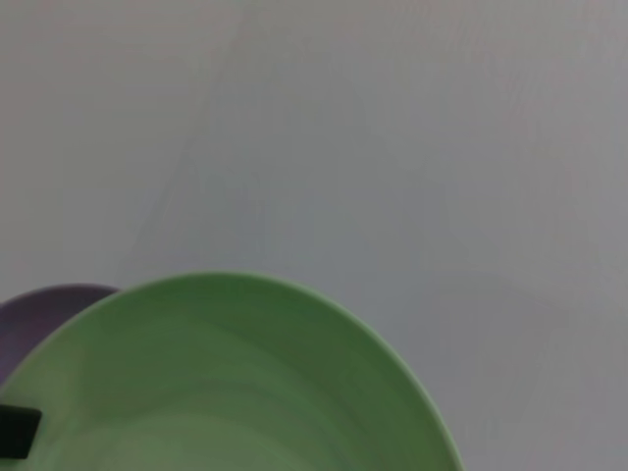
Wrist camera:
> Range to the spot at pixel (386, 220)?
Roughly 51.9 cm.
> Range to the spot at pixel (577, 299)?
Roughly 47.8 cm.
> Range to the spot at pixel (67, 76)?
Roughly 58.8 cm.
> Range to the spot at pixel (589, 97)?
Roughly 51.0 cm.
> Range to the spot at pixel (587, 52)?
Roughly 51.9 cm.
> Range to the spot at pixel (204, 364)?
Roughly 25.7 cm.
